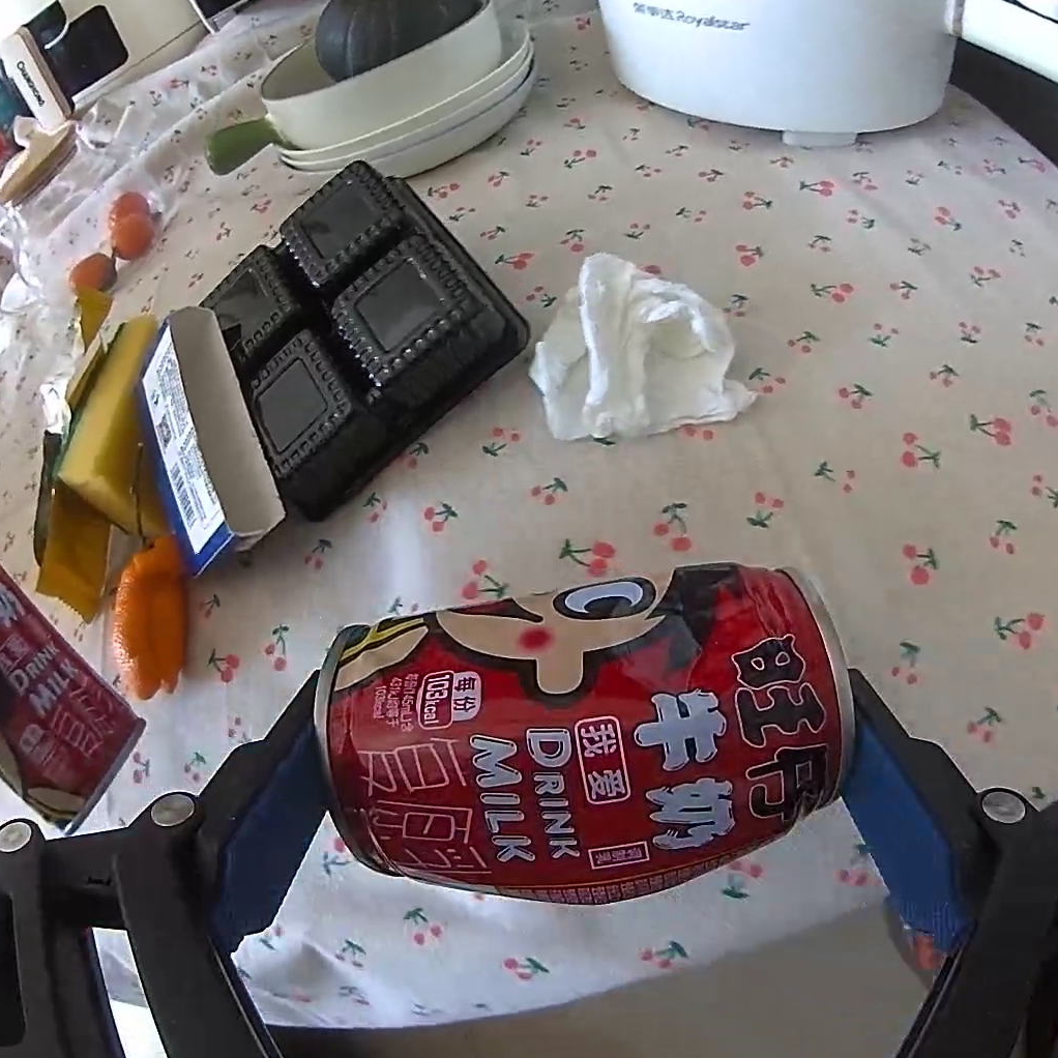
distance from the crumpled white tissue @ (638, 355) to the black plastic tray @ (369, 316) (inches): 3.7
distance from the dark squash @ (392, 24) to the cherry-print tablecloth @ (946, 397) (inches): 13.0
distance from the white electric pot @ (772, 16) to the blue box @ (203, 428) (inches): 11.7
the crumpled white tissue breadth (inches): 2.7
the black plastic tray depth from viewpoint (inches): 8.2
